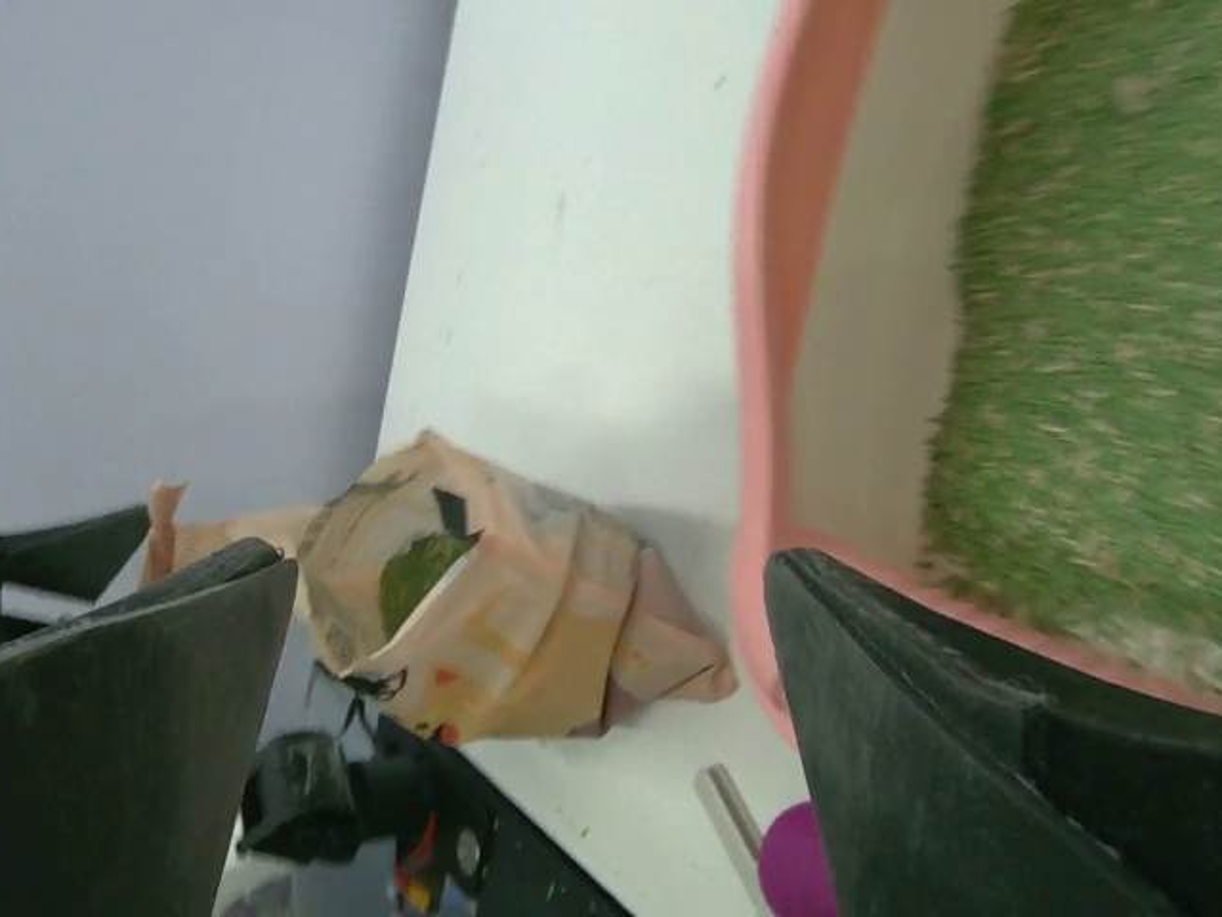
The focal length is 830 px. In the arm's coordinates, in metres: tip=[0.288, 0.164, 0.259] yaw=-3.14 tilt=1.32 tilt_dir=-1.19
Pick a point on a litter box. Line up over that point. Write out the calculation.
Litter box: pixel (875, 81)
Going straight down, the gripper lands at: (1108, 606)
Error right in the image ≈ -0.023 m
Error up in the image ≈ 0.194 m
Image right, in the arm's axes = (cos(yaw), sin(yaw)) = (cos(-3.14), sin(-3.14)) = (-1.000, -0.002)
Image up, in the arm's axes = (-sin(yaw), cos(yaw)) = (0.002, -1.000)
Move = error right × image right + error up × image up = -0.023 × (-1.000, -0.002) + 0.194 × (0.002, -1.000) = (0.023, -0.194) m
Goal = tip + move = (0.288, 0.164) + (0.023, -0.194) = (0.311, -0.030) m
Distance to move = √(0.023² + (-0.194)²) = 0.195 m
Lined up before moving (within 0.02 m)? 0.195 ≥ 0.02, so no
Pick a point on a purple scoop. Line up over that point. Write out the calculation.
Purple scoop: pixel (797, 883)
Going straight down, the gripper lands at: (1108, 606)
Error right in the image ≈ -0.104 m
Error up in the image ≈ -0.104 m
Image right, in the arm's axes = (cos(yaw), sin(yaw)) = (cos(-3.14), sin(-3.14)) = (-1.000, -0.002)
Image up, in the arm's axes = (-sin(yaw), cos(yaw)) = (0.002, -1.000)
Move = error right × image right + error up × image up = -0.104 × (-1.000, -0.002) + (-0.104) × (0.002, -1.000) = (0.104, 0.104) m
Goal = tip + move = (0.288, 0.164) + (0.104, 0.104) = (0.392, 0.268) m
Distance to move = √(0.104² + 0.104²) = 0.147 m
Lined up before moving (within 0.02 m)? 0.147 ≥ 0.02, so no
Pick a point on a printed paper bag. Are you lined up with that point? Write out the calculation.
Printed paper bag: pixel (497, 606)
Going straight down, the gripper lands at: (1108, 606)
Error right in the image ≈ -0.214 m
Error up in the image ≈ 0.005 m
Image right, in the arm's axes = (cos(yaw), sin(yaw)) = (cos(-3.14), sin(-3.14)) = (-1.000, -0.002)
Image up, in the arm's axes = (-sin(yaw), cos(yaw)) = (0.002, -1.000)
Move = error right × image right + error up × image up = -0.214 × (-1.000, -0.002) + 0.005 × (0.002, -1.000) = (0.214, -0.005) m
Goal = tip + move = (0.288, 0.164) + (0.214, -0.005) = (0.502, 0.159) m
Distance to move = √(0.214² + (-0.005)²) = 0.214 m
Lined up (within 0.02 m)? 0.214 ≥ 0.02, so no
